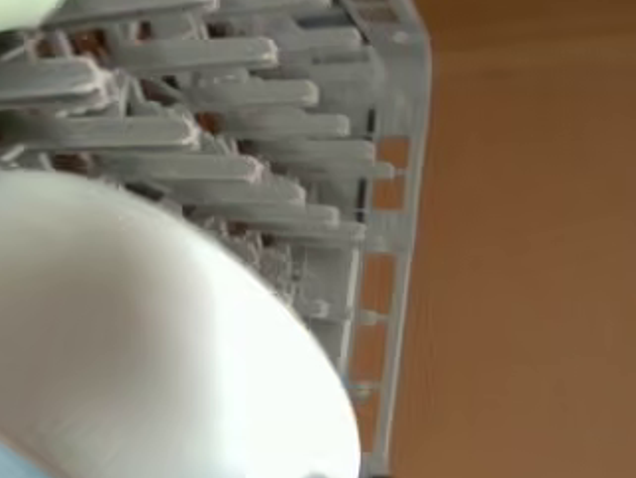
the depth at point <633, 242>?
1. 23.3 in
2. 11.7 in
1. 23.3 in
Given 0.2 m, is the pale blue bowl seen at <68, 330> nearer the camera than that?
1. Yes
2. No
1. Yes
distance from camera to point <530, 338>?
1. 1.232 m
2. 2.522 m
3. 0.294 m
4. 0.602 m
4. 0.602 m
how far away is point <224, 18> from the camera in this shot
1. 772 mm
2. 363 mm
2. 363 mm
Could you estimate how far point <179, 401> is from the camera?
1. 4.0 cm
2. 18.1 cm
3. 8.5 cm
3. 8.5 cm
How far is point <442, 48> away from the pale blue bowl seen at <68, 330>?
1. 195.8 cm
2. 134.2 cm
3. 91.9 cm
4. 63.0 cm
4. 63.0 cm
